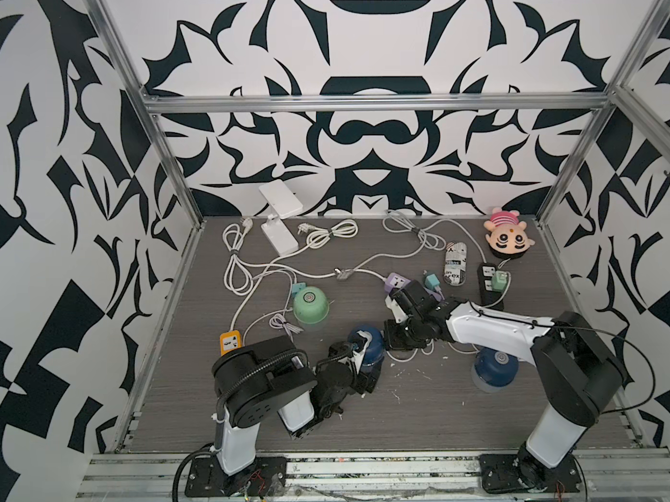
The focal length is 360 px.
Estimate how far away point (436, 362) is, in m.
0.910
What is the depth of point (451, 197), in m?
1.209
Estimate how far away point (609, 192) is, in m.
0.957
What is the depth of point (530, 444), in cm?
64.5
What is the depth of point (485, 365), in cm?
80.5
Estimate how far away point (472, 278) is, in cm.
107.0
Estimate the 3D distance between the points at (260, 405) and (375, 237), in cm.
75.8
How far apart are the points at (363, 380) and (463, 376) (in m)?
0.258
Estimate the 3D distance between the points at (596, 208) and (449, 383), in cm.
62.6
